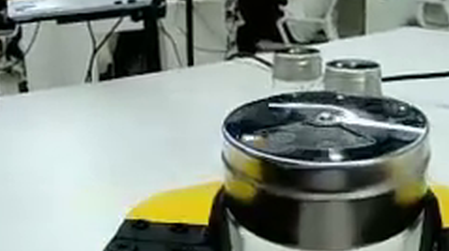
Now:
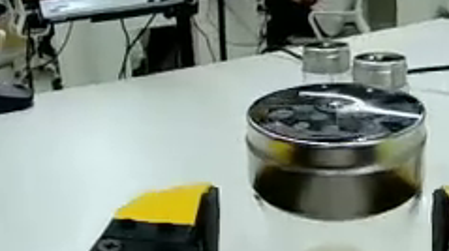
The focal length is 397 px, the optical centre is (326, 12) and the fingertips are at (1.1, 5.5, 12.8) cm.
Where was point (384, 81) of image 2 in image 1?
[357, 88]
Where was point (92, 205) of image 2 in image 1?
[58, 217]
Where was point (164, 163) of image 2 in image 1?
[133, 171]
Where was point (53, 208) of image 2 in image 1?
[20, 219]
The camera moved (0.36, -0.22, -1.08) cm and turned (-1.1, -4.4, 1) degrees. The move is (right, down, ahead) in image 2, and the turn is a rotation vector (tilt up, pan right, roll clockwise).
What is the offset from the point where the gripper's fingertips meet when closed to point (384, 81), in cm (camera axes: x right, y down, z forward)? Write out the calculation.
Match in image 1: (357, 88)
Lens distortion: small
With the camera's turn undone = (357, 88) rotated by (1.1, 4.4, -1) degrees = (389, 80)
Shift in x = 389 - 384 = 5 px, too small to triangulate
Depth by eye ≈ 29.7 cm
Right of the camera ≈ 4.4 cm
Down from the camera ≈ 5.3 cm
From the fingertips = (right, down, depth) - fingertips = (4.4, 5.3, 29.7) - (1.1, 5.5, 12.8) = (3.3, -0.2, 16.9) cm
Between the fingers? no
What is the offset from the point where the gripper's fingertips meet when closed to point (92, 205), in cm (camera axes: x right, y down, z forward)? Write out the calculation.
Match in image 1: (58, 217)
Lens distortion: too large to triangulate
Depth by eye ≈ 22.9 cm
Right of the camera ≈ -17.1 cm
Down from the camera ≈ 14.2 cm
From the fingertips = (right, down, depth) - fingertips = (-17.1, 14.2, 22.9) - (1.1, 5.5, 12.8) = (-18.2, 8.7, 10.1) cm
Between the fingers? no
